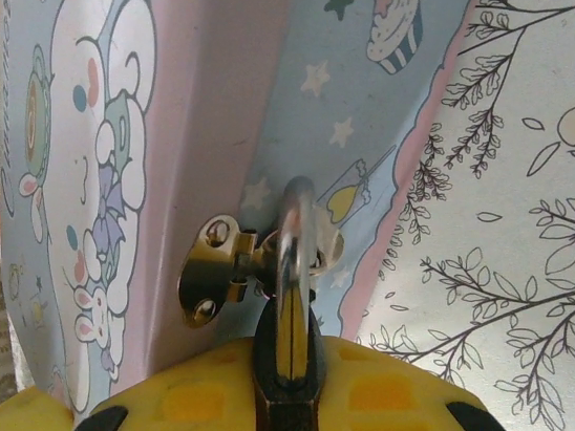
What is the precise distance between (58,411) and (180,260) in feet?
0.26

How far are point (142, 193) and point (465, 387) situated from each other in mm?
96

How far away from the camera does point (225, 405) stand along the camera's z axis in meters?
0.07

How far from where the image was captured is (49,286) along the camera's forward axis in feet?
0.39

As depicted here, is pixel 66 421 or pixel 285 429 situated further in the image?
pixel 66 421

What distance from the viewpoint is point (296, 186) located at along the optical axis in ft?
0.25

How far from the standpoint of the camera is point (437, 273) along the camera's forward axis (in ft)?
0.37

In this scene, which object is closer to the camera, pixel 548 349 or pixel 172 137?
pixel 172 137

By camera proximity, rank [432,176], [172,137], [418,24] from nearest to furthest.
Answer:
[172,137]
[418,24]
[432,176]

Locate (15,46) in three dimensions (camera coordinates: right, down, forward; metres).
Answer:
(-0.079, -0.049, 0.115)

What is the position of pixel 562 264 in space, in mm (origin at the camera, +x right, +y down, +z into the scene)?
(62, 11, 92)

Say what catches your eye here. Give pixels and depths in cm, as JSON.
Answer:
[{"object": "silvery shackle", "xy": [298, 229], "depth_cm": 7.2}, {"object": "padlock", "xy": [291, 419], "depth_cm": 6.7}]

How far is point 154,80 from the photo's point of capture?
61 millimetres

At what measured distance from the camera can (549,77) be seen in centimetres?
9.1

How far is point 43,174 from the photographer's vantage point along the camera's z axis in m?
0.11

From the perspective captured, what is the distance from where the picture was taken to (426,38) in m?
0.09

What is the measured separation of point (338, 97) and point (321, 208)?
0.02m
